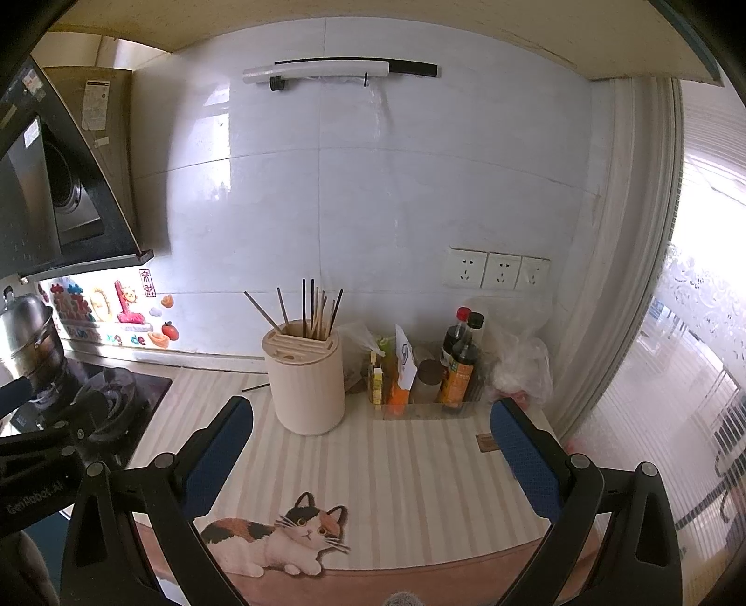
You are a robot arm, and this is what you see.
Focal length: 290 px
I need the actual distance from the round pale holder located at [304, 369] to the plastic bag located at [358, 341], not the on-screen one. -> I get 16 centimetres.
The plastic bag located at [358, 341] — depth? -> About 59 centimetres.
Guess the length of the round pale holder. -> Around 24 centimetres, longest side.
